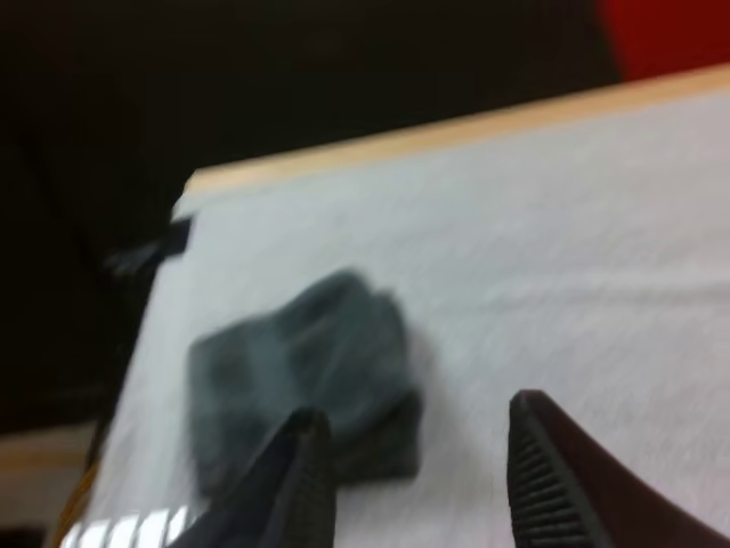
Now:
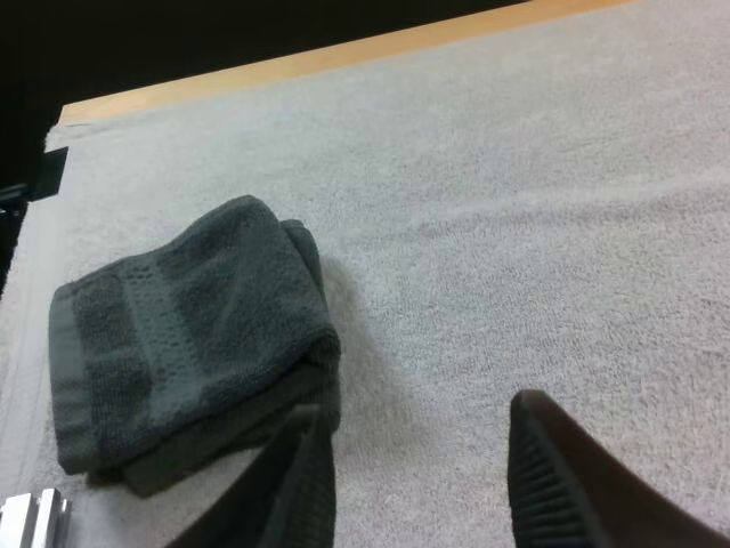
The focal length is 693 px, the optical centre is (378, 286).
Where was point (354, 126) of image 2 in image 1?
[439, 205]
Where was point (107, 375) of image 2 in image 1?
[234, 418]
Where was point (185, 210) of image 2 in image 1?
[292, 276]
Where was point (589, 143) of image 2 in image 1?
[651, 229]
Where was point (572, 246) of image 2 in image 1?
[630, 324]
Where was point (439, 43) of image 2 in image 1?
[519, 130]
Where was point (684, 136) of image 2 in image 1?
out of view
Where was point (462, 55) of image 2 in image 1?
[539, 142]
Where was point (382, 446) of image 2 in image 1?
[456, 493]
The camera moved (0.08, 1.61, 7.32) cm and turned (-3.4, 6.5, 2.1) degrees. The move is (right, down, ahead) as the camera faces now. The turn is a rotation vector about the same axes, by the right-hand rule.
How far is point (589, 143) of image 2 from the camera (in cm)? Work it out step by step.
Same point in image 1: (651, 229)
Lens distortion: small
Without the rotation = (651, 229) rotated by (3.4, -6.5, -2.1) degrees = (562, 182)
Disparity in y = 182 - 143 = 39 px
Pixels from centre = 182 - 286 = -104 px
Depth = (focal length * move down - pixels from centre * move ahead) / disparity = (693 * 1.61 - (-104) * 7.32) / 39 = (1115.73 - (-761.28)) / 39 = 1877.01 / 39 = 48.1 cm
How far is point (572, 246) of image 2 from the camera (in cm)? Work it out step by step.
Same point in image 1: (630, 324)
Lens distortion: small
Without the rotation = (630, 324) rotated by (3.4, -6.5, -2.1) degrees = (544, 275)
Disparity in y = 275 - 246 = 29 px
Pixels from centre = 275 - 286 = -11 px
Depth = (focal length * move down - pixels from centre * move ahead) / disparity = (693 * 1.61 - (-11) * 7.32) / 29 = (1115.73 - (-80.52)) / 29 = 1196.25 / 29 = 41.2 cm
